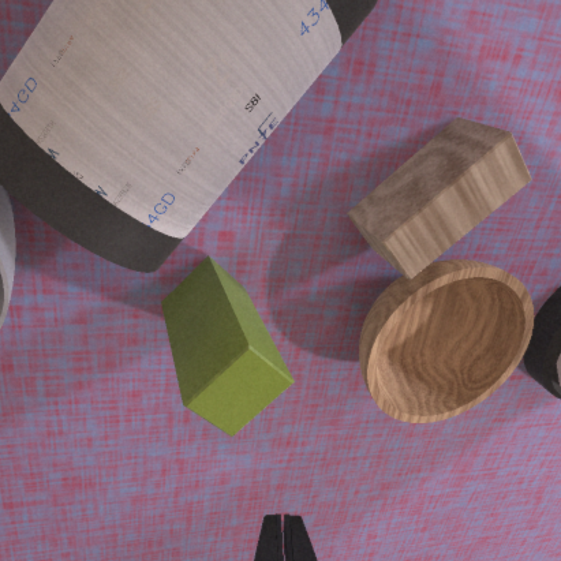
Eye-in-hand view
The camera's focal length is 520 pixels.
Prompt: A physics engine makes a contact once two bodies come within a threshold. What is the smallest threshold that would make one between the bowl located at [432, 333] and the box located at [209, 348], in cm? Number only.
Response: 5.2

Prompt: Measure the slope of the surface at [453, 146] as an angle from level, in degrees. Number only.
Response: 90

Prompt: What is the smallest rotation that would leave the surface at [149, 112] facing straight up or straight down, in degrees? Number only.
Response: 4

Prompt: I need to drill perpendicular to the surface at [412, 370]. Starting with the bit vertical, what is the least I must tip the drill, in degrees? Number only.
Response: 51

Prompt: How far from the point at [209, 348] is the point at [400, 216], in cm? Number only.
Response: 9.5

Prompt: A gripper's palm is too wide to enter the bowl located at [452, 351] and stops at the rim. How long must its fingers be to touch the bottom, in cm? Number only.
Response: 3.3

